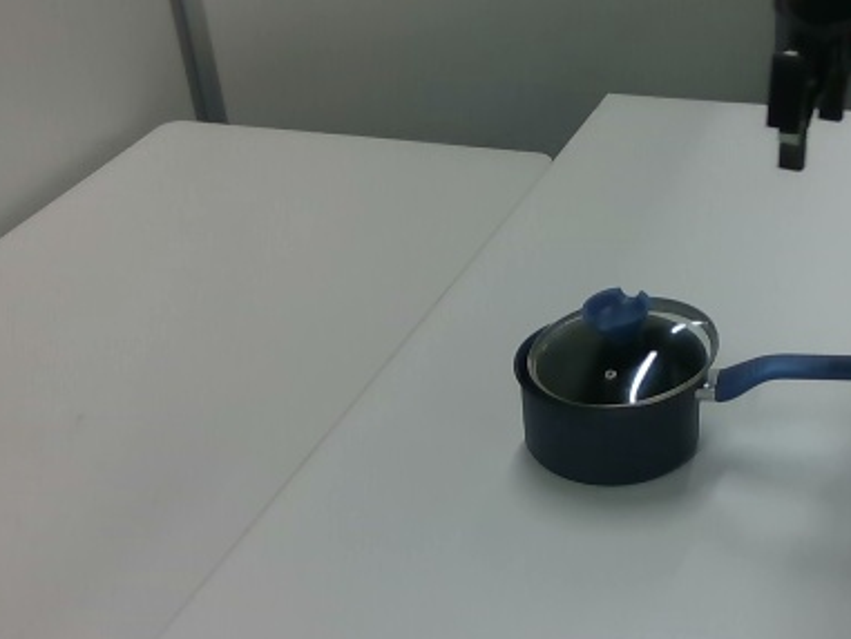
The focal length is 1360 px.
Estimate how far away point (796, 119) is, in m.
1.04
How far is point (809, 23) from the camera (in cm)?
102.3
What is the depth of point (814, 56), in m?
1.03
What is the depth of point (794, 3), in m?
1.02
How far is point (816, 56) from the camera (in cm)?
103.7
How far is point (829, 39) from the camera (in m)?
1.05
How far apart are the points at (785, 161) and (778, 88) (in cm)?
7.0
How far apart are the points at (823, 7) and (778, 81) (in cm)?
6.1
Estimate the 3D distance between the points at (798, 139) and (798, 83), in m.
0.06
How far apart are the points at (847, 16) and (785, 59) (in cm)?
5.7
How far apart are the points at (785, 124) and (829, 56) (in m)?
0.06
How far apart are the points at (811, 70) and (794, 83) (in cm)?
3.6
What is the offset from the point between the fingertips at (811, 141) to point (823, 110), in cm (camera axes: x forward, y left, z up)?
2.6, -1.5, 3.2
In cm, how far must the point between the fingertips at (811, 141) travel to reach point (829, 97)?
4.7
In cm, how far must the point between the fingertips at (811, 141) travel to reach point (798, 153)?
5.3
